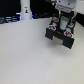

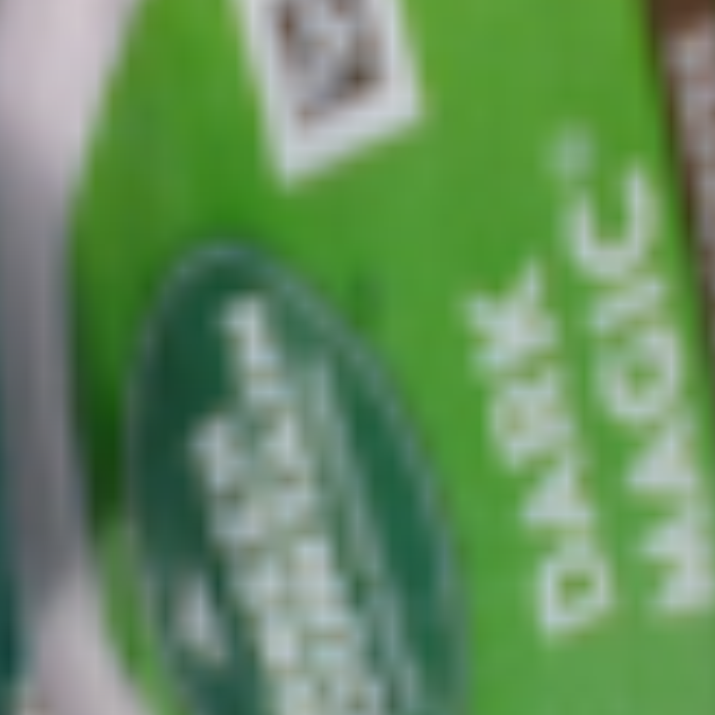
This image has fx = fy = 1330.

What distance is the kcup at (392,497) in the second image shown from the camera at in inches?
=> approx. 3.6 in
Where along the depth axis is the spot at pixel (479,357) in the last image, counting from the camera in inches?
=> approx. 3.5 in
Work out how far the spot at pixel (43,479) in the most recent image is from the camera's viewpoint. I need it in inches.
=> approx. 3.8 in
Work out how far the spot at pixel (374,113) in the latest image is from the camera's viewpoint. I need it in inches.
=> approx. 3.3 in
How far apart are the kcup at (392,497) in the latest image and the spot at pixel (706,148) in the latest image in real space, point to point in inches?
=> approx. 1.3 in
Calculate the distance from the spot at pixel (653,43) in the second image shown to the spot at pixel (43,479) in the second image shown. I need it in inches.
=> approx. 2.1 in
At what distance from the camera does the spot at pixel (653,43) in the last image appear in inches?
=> approx. 3.1 in
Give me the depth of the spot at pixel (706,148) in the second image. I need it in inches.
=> approx. 3.2 in
